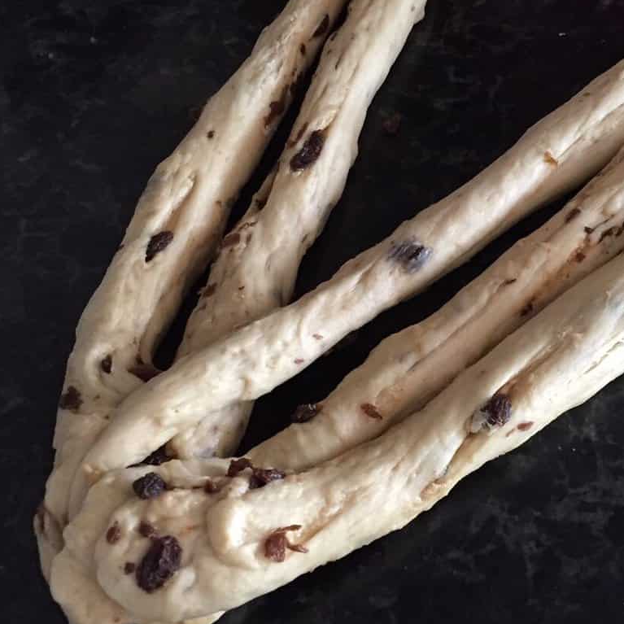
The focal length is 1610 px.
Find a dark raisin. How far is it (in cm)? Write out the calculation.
Position in the image: (159, 563)
Edge pixels: (142, 589), (174, 536)
Span in the image = √((174 - 142)² + (589 - 536)²) = 62 px
Actual span ≈ 1.7 cm
Depth = focal length × actual span / span in the image = 1610 × 1.7 / 62 = 44.1 cm
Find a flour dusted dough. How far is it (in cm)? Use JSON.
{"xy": [222, 163], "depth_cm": 54.8}
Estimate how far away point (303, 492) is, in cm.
46.4
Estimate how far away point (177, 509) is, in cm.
45.7
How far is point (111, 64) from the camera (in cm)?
60.9
